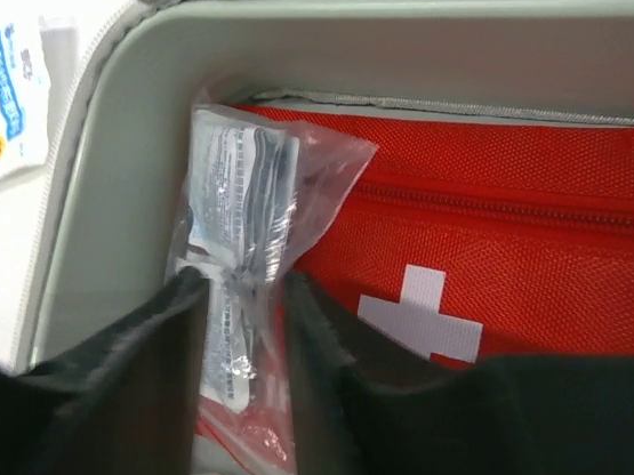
Estimate the distance from the camera to pixel <64, 314>. I need it in centimeters. Leave out the unit.
Answer: 15.8
Estimate the distance from the camera to pixel <197, 325>. I need it in centimeters. Leave out the unit.
Answer: 11.5
Estimate the distance from the camera to pixel <5, 304>. I need it in centimeters. Leave out the unit.
Answer: 28.4
Estimate the distance from the camera to pixel <609, 336>. I need it in centimeters. Leave out the unit.
Answer: 13.4
Estimate the distance from the camera to pixel <209, 130>. I need it in centimeters. Leave out the unit.
Answer: 16.5
Estimate the distance from the camera to pixel <626, 351>. I need it in centimeters. Leave out the unit.
Answer: 13.3
Estimate the real-world distance between pixel <626, 351> and pixel <5, 304>. I need it in centimeters. Leave out the unit.
Answer: 31.0
What's the range from the camera to pixel <209, 461>, in centimeters? Leave out the unit.
Answer: 19.8
